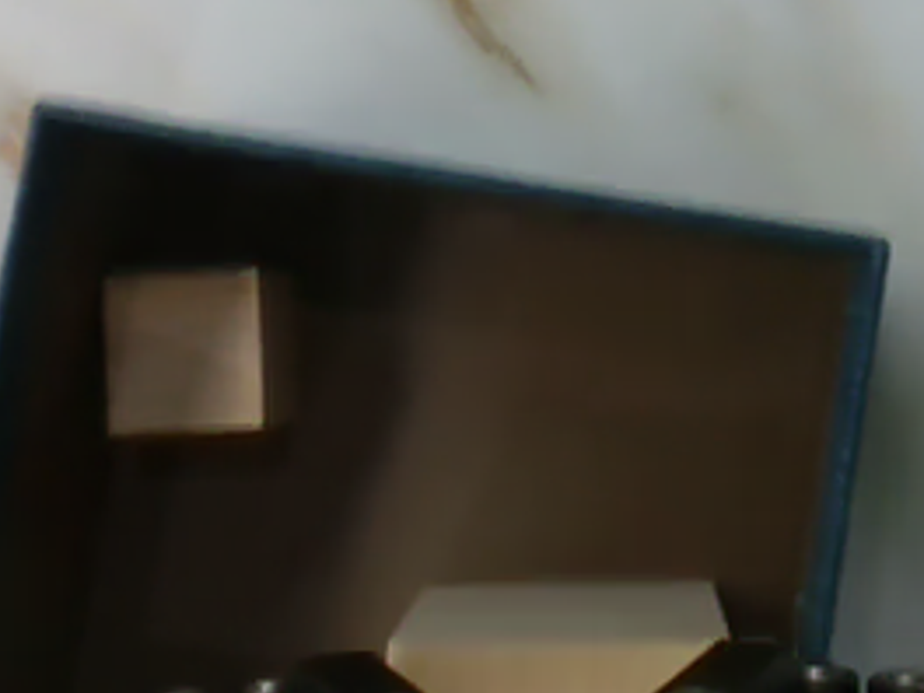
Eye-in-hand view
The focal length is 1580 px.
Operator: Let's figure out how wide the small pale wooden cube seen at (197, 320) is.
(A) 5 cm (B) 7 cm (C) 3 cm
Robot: (C)
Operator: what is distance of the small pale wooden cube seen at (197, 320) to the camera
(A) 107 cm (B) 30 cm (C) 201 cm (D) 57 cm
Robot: (B)
